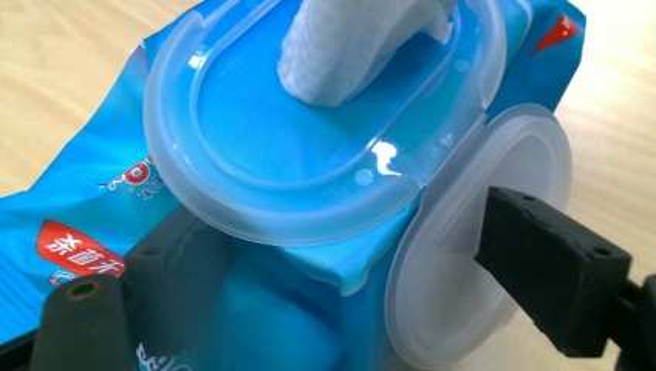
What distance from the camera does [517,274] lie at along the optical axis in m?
0.079

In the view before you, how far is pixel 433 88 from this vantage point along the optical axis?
0.083 metres

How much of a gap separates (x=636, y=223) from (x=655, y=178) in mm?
28

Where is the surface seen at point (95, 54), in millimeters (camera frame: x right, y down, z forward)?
(-127, -72, 182)

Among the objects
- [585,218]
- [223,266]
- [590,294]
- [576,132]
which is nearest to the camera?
[590,294]

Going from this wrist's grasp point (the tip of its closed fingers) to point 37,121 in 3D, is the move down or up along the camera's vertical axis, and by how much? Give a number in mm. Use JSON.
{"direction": "up", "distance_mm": 40}

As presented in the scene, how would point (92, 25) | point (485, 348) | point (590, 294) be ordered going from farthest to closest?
1. point (92, 25)
2. point (485, 348)
3. point (590, 294)

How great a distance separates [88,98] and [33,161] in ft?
0.130

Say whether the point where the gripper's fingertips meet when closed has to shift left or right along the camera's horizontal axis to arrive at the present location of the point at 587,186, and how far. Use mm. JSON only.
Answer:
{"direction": "right", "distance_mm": 110}

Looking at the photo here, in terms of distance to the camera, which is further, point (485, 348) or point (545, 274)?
point (485, 348)

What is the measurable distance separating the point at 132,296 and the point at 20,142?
14.9 cm

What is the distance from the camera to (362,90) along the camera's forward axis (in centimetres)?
8.3

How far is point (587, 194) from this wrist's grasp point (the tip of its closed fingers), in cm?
11.5

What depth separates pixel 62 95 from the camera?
170 millimetres

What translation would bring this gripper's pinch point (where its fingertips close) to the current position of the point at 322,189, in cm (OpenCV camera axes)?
(-1.0, -0.8, -3.7)

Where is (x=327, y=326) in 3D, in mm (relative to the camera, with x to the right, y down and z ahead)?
(0, 35, 84)

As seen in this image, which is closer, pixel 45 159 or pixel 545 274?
pixel 545 274

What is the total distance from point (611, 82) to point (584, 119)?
0.115 ft

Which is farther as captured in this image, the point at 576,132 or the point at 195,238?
the point at 576,132

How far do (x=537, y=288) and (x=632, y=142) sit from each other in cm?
14.4

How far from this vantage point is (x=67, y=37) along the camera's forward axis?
0.187 meters

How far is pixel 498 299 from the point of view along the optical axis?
0.357 ft

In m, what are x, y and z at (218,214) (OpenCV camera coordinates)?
(-0.024, 0.006, 0.075)

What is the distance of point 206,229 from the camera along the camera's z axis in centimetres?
7.5

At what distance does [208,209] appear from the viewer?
7.6 centimetres

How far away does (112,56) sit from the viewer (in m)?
0.182

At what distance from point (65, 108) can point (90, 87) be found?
0.053 ft
